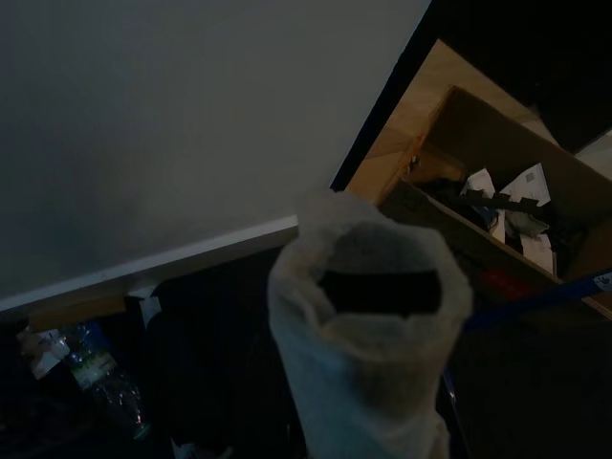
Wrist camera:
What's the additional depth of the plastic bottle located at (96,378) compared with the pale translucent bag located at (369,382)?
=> 42.8 centimeters.
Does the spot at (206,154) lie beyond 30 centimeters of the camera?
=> Yes.
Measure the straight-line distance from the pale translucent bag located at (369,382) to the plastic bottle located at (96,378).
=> 54.9 centimeters.
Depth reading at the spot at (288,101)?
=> 37.4 centimeters.
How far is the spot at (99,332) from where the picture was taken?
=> 57.4 centimeters.
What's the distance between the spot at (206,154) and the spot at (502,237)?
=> 59.4 centimeters.
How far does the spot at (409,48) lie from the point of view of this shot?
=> 36.1 centimeters.
